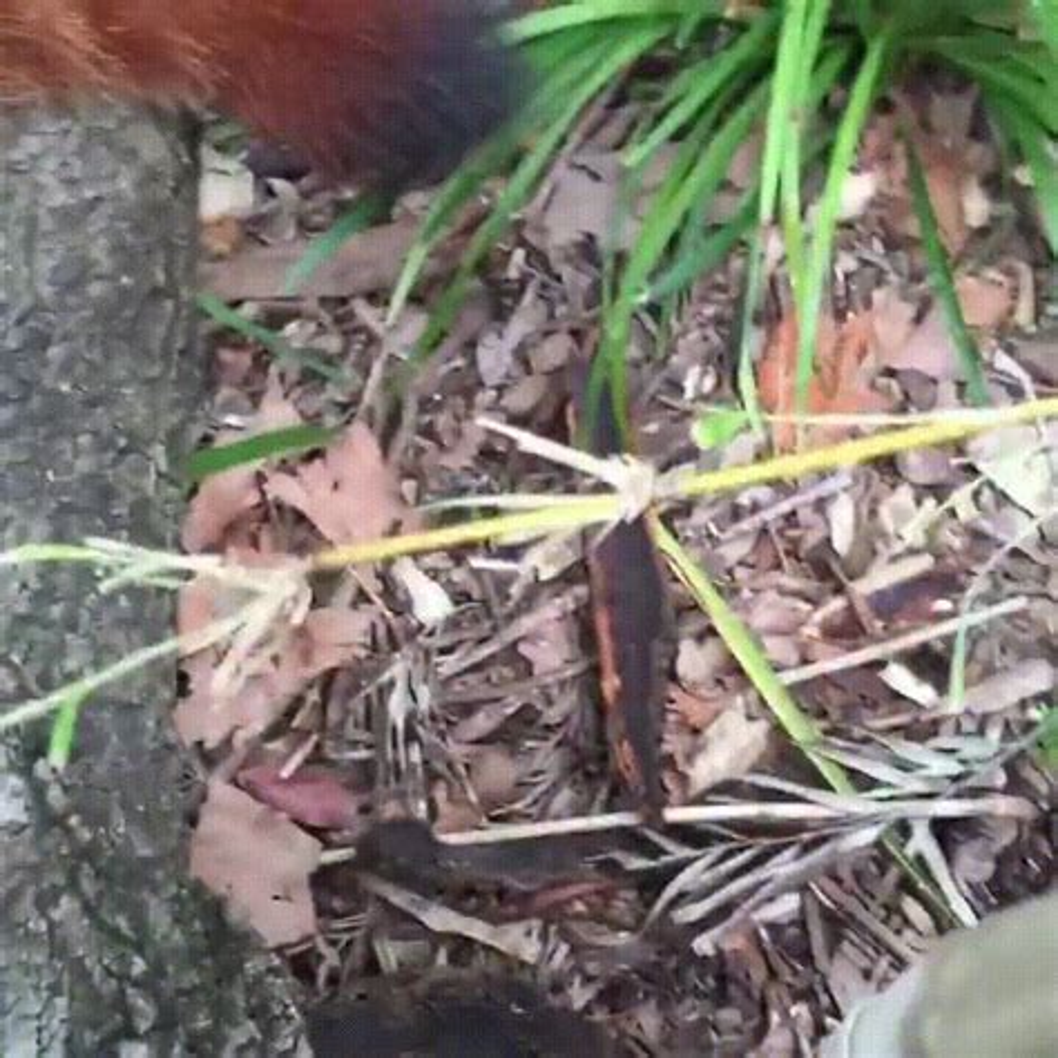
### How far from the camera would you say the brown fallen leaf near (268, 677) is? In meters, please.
About 1.469 m.

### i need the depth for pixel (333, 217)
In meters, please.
About 1.531 m.

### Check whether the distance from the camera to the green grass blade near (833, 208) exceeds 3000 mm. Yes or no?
No.

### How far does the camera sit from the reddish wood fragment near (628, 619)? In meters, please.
About 1.461 m.

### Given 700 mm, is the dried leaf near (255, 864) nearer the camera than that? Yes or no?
No.

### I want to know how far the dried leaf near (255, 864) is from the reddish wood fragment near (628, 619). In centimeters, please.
About 20.4 cm.

